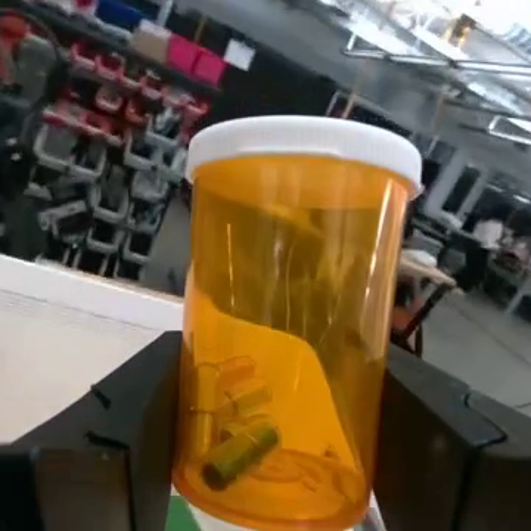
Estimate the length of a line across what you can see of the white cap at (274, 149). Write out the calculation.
Real size ≈ 4.2 cm
Edges: (190, 145), (419, 157)
Size in pixels = √((419 − 190)² + (157 − 145)²) = 229 px
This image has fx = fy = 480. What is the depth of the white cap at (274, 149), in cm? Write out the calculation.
Distance = focal length × real size ÷ size in pixels = 480 × 4.2 ÷ 229 = 8.8 cm
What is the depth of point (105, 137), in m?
2.017
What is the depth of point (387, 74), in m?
4.204
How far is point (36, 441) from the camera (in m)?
0.058
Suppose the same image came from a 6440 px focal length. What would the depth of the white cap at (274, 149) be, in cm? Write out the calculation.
Distance = focal length × real size ÷ size in pixels = 6440 × 4.2 ÷ 229 = 118.1 cm
